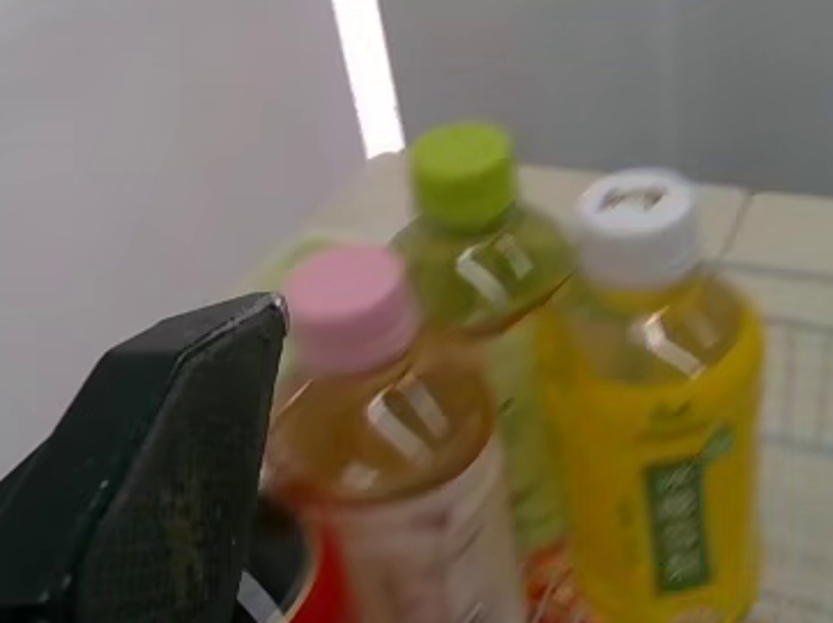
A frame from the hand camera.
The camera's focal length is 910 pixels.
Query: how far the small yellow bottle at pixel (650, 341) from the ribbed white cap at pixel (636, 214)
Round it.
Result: About 3 cm apart.
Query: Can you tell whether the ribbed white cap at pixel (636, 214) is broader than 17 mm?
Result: yes
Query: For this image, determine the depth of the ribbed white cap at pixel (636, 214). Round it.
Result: Looks like 23 cm.
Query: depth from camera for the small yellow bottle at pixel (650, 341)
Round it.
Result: Roughly 23 cm from the viewpoint.
